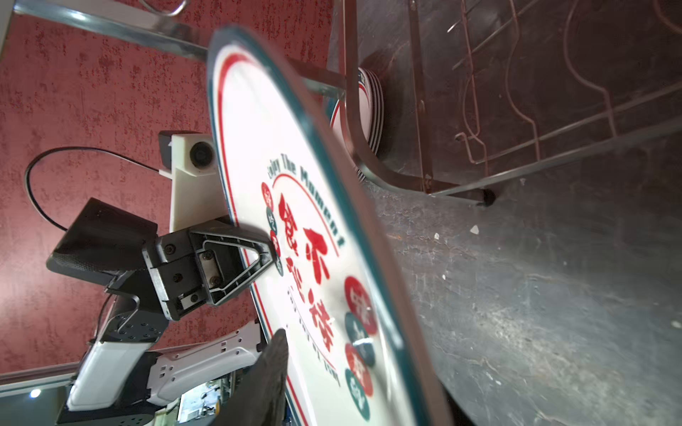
is point [336, 261] nearer to camera compared to point [156, 76]
(Y/N)
Answer: Y
depth from camera for point [606, 37]
In mm, please. Number only.
Answer: 162
Which one's further back, point [398, 59] or point [285, 26]?
Answer: point [285, 26]
What's the distance between point [334, 321] and point [398, 59] (mm)? Number only.
Answer: 381
Can you tell how far point [334, 321] is from the camera (mm)? Number only.
Answer: 102
Now find how far point [606, 37] is from point [285, 26]. In mm, please. Number only.
Answer: 662
Need depth of point [78, 104] from the camera. In mm, please. Number only.
Answer: 501
